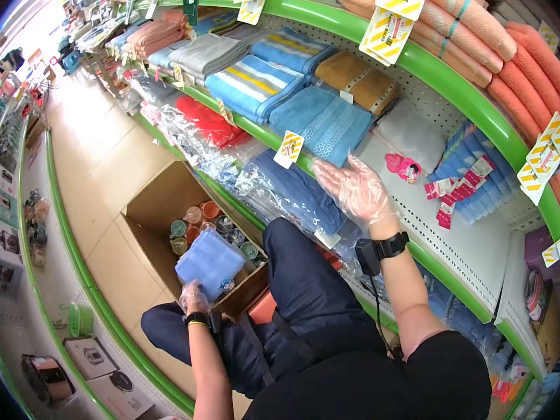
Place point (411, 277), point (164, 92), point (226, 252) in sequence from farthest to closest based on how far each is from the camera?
point (164, 92) > point (226, 252) > point (411, 277)

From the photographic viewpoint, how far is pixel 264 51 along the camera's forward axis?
18.39 inches

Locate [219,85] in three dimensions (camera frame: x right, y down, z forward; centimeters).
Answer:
(-14.1, -28.8, 43.0)

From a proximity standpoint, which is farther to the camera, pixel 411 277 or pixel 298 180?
pixel 298 180

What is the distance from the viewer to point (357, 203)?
0.358 metres

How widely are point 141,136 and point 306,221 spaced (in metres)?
1.438

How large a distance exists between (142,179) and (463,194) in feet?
5.519

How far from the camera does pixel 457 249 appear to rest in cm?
39.6

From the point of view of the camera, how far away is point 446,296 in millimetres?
572

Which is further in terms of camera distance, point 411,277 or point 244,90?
point 244,90

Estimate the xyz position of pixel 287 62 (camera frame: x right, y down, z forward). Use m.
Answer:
(0.019, -0.373, 0.458)

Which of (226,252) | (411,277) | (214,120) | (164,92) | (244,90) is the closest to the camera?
(411,277)

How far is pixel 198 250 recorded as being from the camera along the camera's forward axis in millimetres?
658

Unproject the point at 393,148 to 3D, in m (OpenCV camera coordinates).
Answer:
(0.280, -0.152, 0.470)

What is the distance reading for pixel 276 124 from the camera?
1.350 ft

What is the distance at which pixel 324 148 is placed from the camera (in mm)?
394

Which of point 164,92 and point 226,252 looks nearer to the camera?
point 226,252

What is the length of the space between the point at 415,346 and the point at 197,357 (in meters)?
0.434

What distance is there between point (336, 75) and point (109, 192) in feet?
5.008

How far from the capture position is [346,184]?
38.5cm

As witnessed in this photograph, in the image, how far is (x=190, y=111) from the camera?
768 mm

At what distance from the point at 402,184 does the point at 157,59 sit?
840 millimetres

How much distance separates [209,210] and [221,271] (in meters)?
0.488
